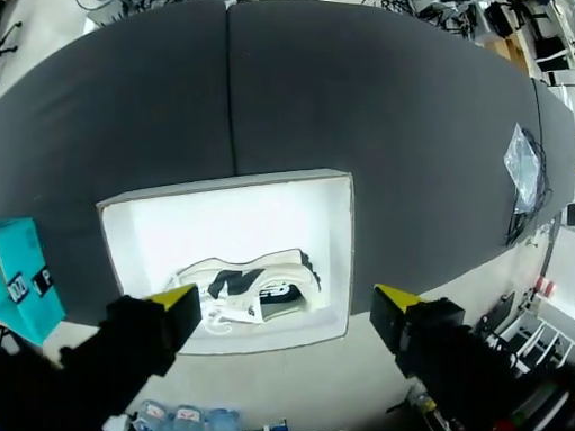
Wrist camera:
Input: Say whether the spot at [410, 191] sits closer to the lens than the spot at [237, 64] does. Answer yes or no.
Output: no
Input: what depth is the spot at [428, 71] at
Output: ~38.9 cm
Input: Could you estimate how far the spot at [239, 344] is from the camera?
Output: ~37.2 cm
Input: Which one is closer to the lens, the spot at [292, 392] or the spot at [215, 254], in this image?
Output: the spot at [215, 254]
